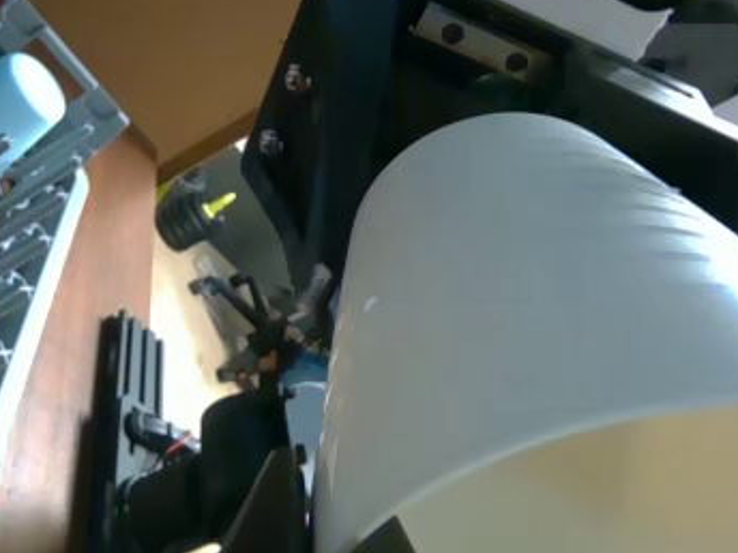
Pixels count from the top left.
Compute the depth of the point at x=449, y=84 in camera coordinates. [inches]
7.6 in

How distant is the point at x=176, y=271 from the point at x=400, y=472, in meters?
3.051 m

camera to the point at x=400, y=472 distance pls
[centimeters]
6.4 cm

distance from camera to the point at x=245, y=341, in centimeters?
322.8 cm

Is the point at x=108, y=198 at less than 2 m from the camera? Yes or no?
yes

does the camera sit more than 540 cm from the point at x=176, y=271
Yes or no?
no

